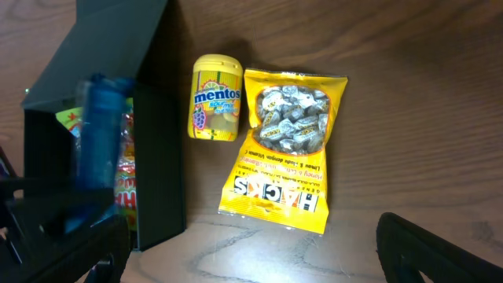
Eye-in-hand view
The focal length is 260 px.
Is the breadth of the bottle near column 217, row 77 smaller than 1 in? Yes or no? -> no
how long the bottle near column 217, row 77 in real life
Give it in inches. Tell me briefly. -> Estimated 3.5 in.
